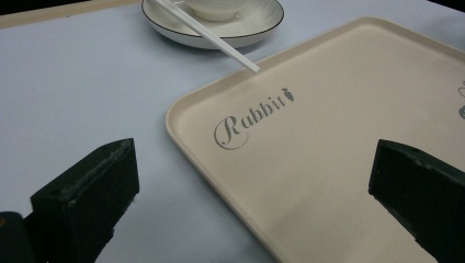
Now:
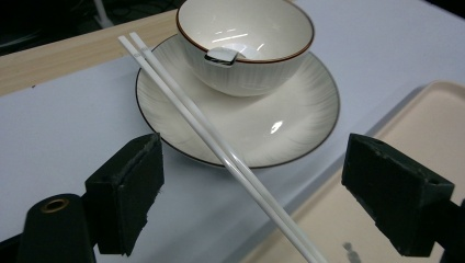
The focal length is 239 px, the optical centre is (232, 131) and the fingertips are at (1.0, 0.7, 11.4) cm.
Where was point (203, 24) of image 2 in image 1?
out of view
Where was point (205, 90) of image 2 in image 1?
[190, 12]
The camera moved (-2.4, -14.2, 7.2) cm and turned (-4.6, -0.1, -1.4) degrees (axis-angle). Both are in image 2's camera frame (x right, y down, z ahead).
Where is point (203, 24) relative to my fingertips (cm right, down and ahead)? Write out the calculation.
Match in image 1: out of view, so can't triangulate
Depth by eye ≈ 22.2 cm
Right of the camera = (x - centre x) × depth / focal length = (203 - 232) × 22.2 / 239 = -2.7 cm
Down from the camera = (y - centre y) × depth / focal length = (24 - 131) × 22.2 / 239 = -9.9 cm
Offset = (right, down, depth) - fingertips = (-2.7, -9.9, 22.2) - (1.0, 0.7, 11.4) = (-3.7, -10.6, 10.8) cm
Between the fingers? no
